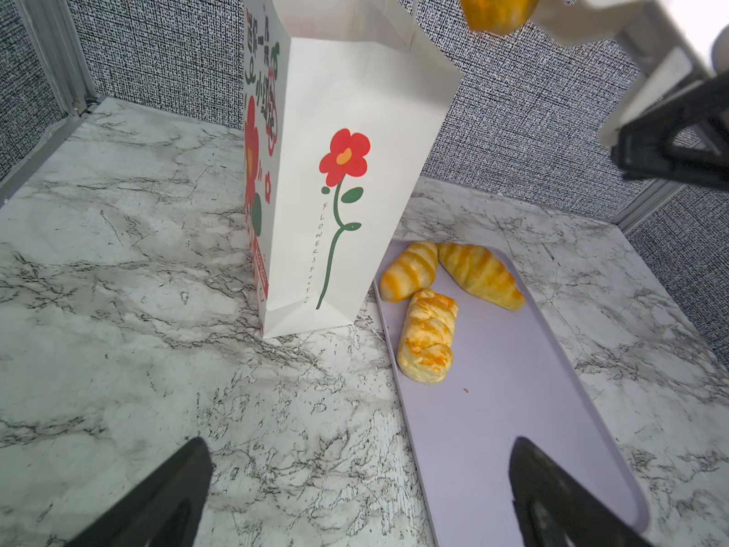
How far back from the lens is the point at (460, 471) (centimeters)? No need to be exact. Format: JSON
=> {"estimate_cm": 31}
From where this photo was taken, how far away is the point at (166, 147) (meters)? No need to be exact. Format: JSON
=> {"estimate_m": 0.46}
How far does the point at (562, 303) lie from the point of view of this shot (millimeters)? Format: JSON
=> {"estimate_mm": 532}
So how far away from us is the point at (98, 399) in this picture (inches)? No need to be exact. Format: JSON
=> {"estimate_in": 10}
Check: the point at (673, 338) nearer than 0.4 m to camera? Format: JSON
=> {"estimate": false}
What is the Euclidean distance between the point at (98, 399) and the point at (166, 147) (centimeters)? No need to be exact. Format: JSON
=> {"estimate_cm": 36}
